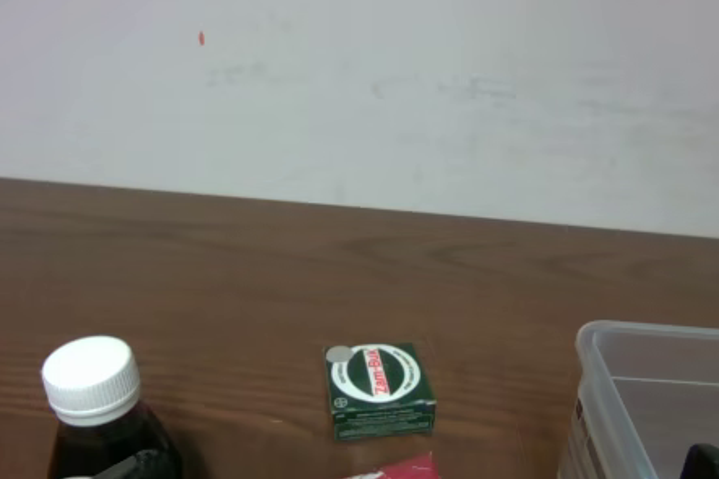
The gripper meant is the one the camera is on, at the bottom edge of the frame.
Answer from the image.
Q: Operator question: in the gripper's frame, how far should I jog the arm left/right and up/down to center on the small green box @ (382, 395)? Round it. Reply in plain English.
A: Go 2cm to the left and 13cm down.
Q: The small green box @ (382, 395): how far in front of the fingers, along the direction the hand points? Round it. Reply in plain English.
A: 19cm ahead.
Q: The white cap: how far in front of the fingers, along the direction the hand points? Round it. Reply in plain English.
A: 9cm ahead.
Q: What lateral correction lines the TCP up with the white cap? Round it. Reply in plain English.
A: Something like 12cm to the left.
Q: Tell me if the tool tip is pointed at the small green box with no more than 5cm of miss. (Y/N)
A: N.
